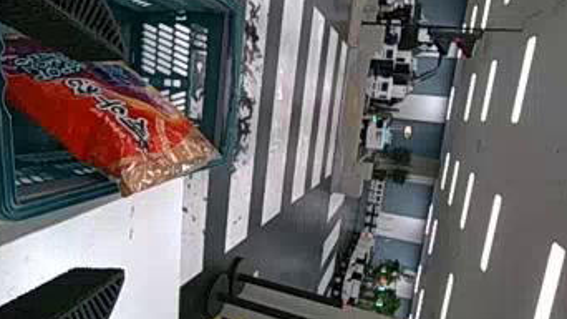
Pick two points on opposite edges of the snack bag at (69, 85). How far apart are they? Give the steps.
Real span: about 20.3 cm
Edge pixels: (8, 36), (179, 175)
Span in pixels = sqrt((179 - 8)^2 + (175 - 36)^2) = 220 px
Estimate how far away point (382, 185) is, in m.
13.243
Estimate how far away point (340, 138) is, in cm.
661.8
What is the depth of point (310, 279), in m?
6.050
